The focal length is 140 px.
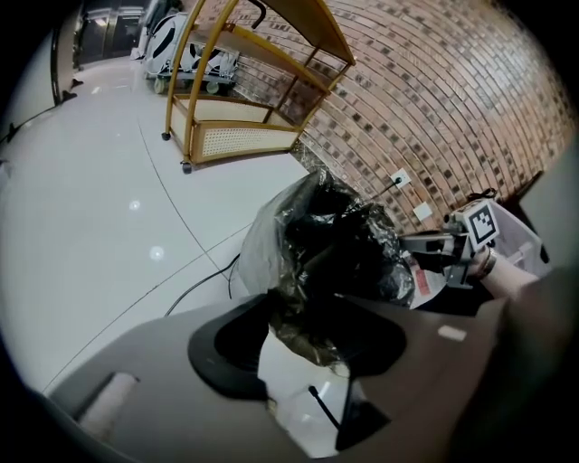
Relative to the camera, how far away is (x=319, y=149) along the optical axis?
0.789 meters

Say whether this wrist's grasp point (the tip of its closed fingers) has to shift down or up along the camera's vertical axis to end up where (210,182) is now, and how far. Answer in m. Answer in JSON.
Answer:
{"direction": "up", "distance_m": 0.226}

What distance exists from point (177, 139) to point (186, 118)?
0.188 m

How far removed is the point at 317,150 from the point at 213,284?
2.910ft

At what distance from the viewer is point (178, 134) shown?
35.1 centimetres

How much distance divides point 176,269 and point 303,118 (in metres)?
0.989

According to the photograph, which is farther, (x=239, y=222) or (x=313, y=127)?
(x=313, y=127)

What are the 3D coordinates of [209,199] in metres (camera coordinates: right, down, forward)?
(-0.278, -0.101, 0.408)

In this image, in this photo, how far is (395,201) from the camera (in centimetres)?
69.3

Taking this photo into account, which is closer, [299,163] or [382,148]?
[382,148]

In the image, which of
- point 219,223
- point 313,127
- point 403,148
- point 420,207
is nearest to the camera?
point 219,223

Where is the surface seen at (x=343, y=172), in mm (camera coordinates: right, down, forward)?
(310, -357, 787)

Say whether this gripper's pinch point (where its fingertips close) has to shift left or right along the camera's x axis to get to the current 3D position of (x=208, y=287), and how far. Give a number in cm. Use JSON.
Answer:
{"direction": "left", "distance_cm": 21.9}

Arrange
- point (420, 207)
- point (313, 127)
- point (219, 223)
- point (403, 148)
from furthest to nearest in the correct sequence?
point (313, 127) > point (420, 207) > point (403, 148) > point (219, 223)

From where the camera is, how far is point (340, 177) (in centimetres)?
81.2

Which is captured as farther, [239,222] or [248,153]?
[248,153]

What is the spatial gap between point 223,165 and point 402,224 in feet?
3.376

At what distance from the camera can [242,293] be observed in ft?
1.095

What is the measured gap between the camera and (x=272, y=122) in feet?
2.553

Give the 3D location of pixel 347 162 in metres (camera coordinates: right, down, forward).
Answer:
(0.326, -0.405, 0.741)

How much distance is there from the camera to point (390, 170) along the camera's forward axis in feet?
2.083

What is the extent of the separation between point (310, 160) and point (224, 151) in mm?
563

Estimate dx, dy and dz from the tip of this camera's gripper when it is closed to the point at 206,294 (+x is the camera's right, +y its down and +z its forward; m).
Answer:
(-0.220, 0.106, 0.176)

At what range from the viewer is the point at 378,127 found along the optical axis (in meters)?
0.555

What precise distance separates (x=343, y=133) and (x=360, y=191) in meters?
0.362

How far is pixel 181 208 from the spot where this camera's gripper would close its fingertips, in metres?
0.429

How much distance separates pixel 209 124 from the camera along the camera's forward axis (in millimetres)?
307
